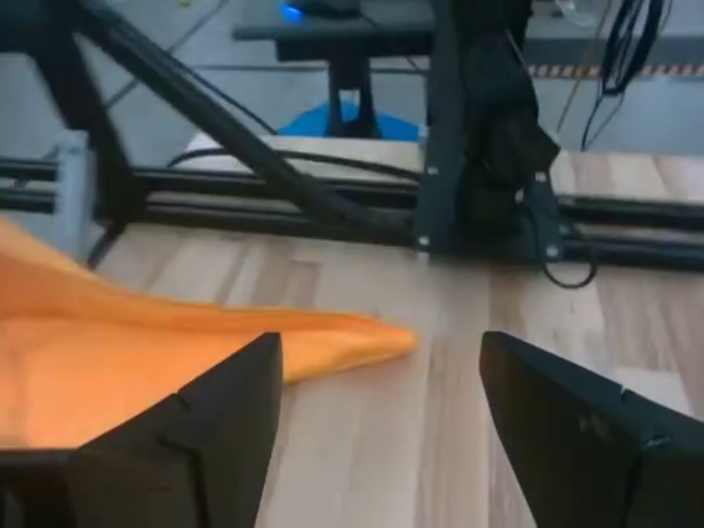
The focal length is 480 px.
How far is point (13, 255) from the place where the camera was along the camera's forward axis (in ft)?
0.982

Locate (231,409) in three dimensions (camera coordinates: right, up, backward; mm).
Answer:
(-18, -21, -68)

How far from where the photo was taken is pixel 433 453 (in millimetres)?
309

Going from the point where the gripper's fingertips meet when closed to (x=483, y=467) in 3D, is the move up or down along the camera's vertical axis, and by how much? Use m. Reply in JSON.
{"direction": "down", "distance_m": 0.110}

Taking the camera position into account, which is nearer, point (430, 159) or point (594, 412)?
point (594, 412)

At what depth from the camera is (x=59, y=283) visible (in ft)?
1.066

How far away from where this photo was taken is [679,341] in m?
0.362

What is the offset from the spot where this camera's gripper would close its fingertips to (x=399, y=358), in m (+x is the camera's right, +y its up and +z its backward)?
(0.029, -0.053, -0.252)

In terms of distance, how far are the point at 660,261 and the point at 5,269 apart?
0.508m

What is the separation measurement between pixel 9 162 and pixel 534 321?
0.603 metres

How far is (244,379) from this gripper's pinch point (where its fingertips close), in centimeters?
4.1

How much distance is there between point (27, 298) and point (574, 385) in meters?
0.373

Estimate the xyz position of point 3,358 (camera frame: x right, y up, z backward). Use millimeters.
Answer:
(-263, -71, -347)

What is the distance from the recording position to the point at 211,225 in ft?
1.573

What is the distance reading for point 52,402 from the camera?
33.3 cm

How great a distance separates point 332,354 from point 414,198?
0.635ft

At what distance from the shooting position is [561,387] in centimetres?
7.7

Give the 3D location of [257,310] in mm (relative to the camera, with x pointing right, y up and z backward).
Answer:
(-74, -36, -367)

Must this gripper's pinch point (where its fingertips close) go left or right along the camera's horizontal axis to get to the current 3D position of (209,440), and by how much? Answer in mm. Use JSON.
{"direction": "left", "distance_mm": 25}

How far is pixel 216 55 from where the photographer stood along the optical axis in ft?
7.457

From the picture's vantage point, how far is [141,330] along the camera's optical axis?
370 millimetres

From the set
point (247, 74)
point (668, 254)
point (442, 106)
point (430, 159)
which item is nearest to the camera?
point (442, 106)

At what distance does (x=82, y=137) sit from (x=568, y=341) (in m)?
0.444

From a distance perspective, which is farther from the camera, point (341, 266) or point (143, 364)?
point (341, 266)

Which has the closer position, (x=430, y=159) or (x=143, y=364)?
(x=143, y=364)

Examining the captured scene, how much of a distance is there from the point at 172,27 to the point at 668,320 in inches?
105.78

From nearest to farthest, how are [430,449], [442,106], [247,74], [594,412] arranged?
[594,412]
[430,449]
[442,106]
[247,74]
